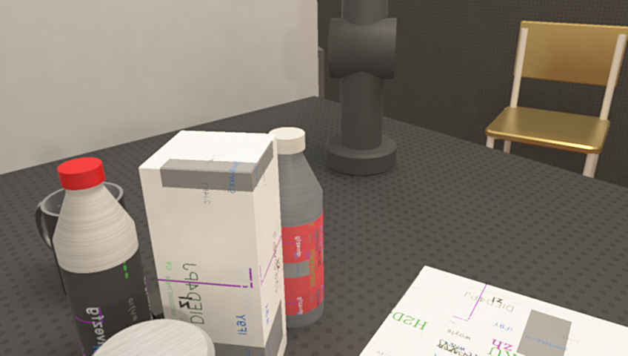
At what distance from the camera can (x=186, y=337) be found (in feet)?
1.013

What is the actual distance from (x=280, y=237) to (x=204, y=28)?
676mm

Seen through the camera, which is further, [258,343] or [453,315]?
[453,315]

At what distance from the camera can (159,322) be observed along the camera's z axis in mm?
321

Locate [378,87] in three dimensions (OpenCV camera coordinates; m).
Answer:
(0.095, -0.133, 0.754)

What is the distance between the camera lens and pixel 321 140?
0.929 meters

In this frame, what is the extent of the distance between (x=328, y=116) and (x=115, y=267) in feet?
2.391

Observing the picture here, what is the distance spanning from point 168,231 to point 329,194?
405 mm

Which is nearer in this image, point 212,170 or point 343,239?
point 212,170

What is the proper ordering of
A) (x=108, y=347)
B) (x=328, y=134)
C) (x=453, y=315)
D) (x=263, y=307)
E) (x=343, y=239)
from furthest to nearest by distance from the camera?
(x=328, y=134)
(x=343, y=239)
(x=453, y=315)
(x=263, y=307)
(x=108, y=347)

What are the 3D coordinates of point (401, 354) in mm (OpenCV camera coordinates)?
(76, 153, 443)

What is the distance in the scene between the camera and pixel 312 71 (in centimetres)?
117.9

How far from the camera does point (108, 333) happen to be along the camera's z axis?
399mm

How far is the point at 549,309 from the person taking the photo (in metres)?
0.493

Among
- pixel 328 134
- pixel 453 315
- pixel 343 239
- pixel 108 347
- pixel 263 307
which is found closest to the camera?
pixel 108 347

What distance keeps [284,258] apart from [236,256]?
0.355ft

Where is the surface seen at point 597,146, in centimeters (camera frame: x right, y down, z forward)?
(107.7, -12.0, 193.8)

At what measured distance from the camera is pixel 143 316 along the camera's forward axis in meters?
0.418

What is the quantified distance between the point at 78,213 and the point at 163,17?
0.633 meters

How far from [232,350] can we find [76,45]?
65.5 centimetres

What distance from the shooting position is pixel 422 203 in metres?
0.698

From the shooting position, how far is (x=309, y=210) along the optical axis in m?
0.432

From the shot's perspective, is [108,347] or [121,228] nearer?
[108,347]
